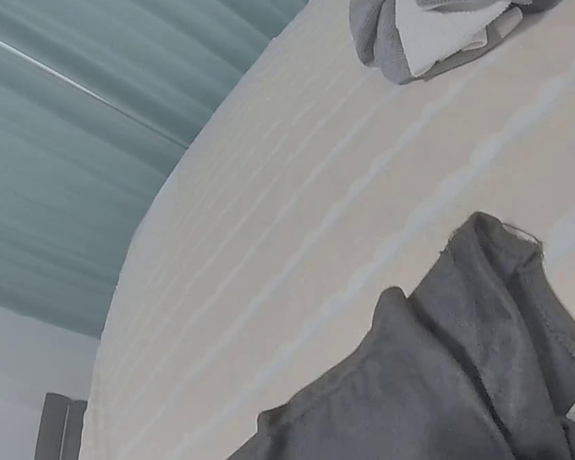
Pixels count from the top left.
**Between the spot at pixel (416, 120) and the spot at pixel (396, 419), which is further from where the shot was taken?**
the spot at pixel (416, 120)

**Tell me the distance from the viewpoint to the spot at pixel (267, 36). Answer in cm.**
134.5cm

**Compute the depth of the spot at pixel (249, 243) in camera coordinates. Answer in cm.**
40.6cm

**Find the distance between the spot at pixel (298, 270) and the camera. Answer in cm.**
29.4cm

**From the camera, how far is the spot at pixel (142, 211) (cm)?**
180.9cm

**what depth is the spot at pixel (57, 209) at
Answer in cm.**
174.5cm

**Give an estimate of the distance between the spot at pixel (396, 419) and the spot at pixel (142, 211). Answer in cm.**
184.6cm

